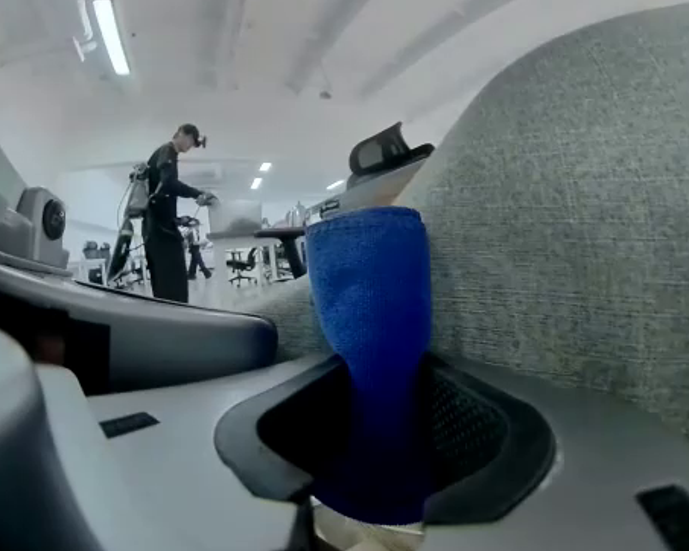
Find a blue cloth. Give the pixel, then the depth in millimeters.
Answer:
(370, 296), 91 millimeters

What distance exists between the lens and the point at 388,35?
2.232 metres

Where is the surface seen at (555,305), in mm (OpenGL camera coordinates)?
(80, -15, -67)

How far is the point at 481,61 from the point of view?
242.9cm

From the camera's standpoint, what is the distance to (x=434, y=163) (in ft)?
0.352

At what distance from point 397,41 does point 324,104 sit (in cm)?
183.6

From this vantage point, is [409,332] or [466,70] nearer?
[409,332]

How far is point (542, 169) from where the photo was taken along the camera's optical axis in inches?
2.68

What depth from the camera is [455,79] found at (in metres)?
3.003

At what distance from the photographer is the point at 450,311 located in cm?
9.6

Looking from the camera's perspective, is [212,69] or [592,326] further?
[212,69]

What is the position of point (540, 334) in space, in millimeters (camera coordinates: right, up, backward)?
(75, -26, -71)

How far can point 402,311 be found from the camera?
0.299 feet

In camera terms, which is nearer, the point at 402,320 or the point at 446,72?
the point at 402,320

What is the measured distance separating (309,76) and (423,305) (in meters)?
4.449

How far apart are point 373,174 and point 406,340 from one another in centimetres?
98.4

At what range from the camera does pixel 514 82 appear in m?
0.074

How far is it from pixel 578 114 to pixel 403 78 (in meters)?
4.733
